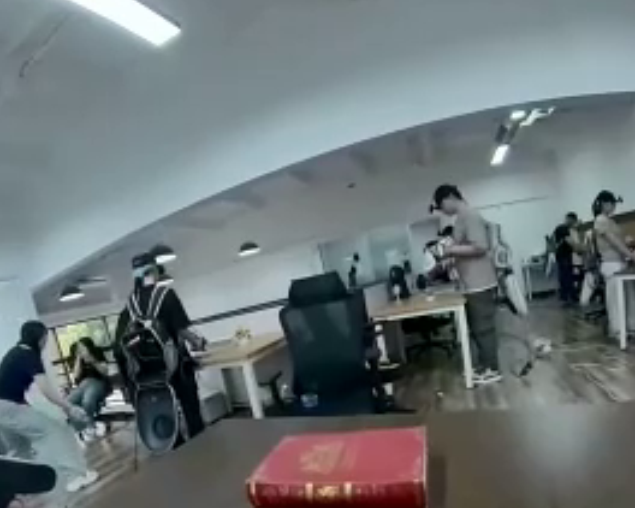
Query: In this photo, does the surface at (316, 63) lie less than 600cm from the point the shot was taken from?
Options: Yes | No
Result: Yes
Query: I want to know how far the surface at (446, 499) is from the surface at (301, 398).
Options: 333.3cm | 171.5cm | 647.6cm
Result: 171.5cm
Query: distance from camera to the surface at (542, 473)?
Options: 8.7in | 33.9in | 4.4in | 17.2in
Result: 17.2in
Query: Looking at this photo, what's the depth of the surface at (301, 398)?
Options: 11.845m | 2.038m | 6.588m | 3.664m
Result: 2.038m
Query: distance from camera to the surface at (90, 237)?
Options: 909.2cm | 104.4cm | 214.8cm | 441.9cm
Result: 441.9cm
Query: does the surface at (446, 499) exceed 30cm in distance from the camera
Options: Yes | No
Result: Yes
